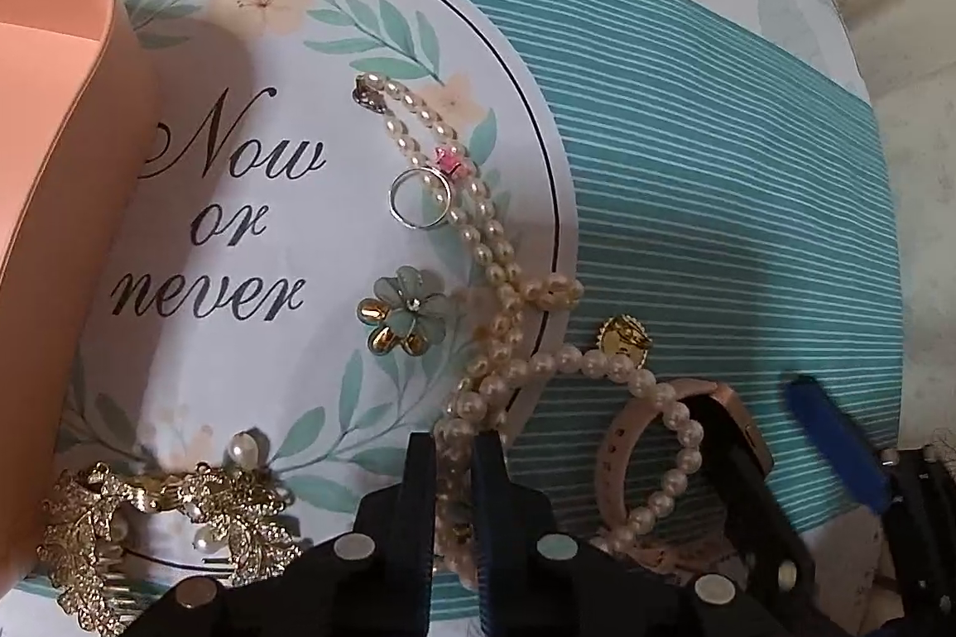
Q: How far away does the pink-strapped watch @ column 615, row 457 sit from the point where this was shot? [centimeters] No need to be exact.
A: About 14 cm.
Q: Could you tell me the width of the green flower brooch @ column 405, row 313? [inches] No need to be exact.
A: I'd put it at 1 in.
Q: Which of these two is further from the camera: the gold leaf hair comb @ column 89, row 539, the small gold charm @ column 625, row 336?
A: That would be the small gold charm.
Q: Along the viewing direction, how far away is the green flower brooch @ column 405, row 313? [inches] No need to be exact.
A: Approximately 5 in.
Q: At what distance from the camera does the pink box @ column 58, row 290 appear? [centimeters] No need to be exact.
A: It's about 9 cm away.
